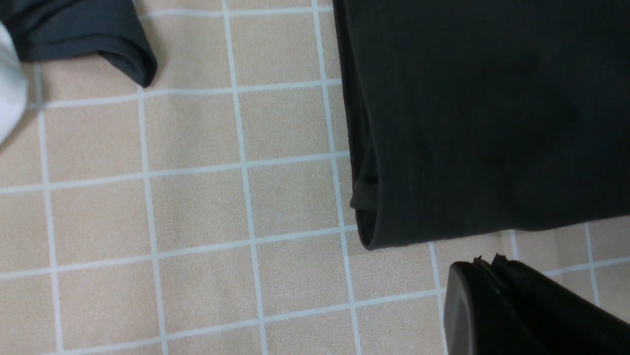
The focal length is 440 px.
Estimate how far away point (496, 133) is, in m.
0.22
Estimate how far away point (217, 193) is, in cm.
22.4
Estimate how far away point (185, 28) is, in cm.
22.5
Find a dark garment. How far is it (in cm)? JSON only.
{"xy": [98, 39], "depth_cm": 20.3}
